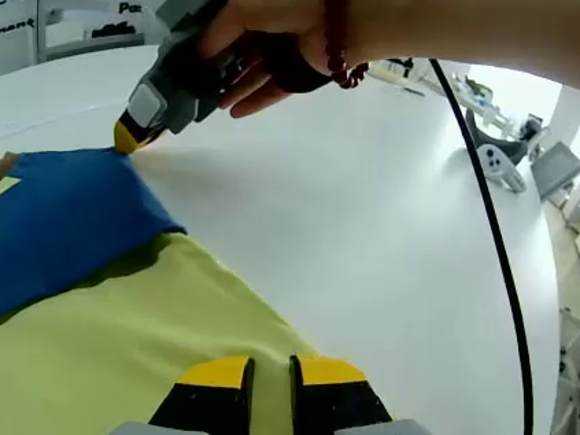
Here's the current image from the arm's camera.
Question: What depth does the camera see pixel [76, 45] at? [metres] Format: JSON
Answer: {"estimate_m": 1.200}

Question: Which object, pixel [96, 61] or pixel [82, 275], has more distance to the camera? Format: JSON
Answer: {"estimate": "pixel [96, 61]"}

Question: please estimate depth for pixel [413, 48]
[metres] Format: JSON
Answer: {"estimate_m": 0.103}

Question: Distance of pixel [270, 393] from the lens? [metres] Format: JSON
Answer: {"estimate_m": 0.108}

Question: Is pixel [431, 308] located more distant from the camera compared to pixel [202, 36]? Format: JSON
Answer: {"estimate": true}

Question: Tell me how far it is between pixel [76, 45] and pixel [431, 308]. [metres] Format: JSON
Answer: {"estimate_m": 2.070}

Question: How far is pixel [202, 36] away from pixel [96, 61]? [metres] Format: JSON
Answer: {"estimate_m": 0.671}

